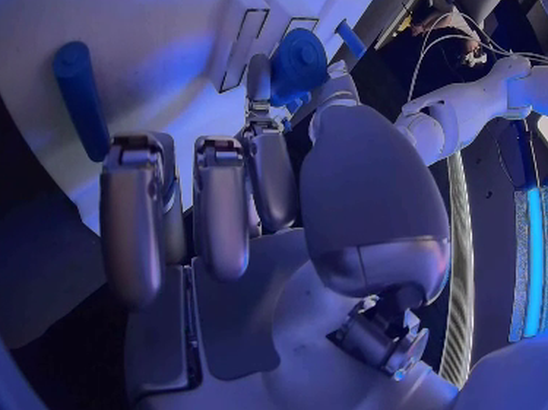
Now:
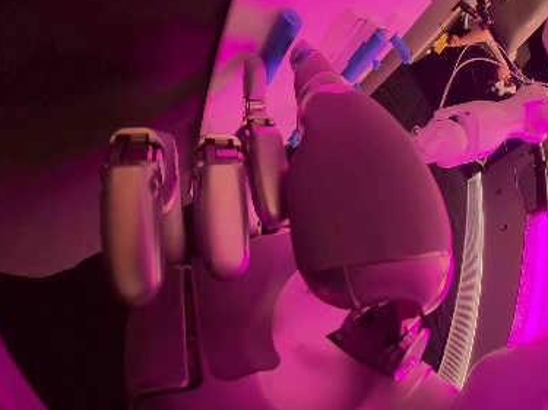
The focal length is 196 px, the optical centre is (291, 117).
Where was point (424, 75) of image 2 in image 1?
[392, 58]
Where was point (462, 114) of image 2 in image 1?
[435, 104]
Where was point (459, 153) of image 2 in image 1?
[437, 149]
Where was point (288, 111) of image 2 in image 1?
hidden
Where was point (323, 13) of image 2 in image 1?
[176, 21]
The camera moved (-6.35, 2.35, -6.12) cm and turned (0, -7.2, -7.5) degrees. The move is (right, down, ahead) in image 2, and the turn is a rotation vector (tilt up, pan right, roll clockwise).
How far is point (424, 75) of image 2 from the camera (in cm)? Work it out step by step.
Same point in image 1: (392, 58)
Lens distortion: too large to triangulate
Estimated depth: about 225.8 cm
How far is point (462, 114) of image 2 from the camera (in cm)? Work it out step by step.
Same point in image 1: (435, 104)
Lens distortion: too large to triangulate
Estimated depth: about 34.6 cm
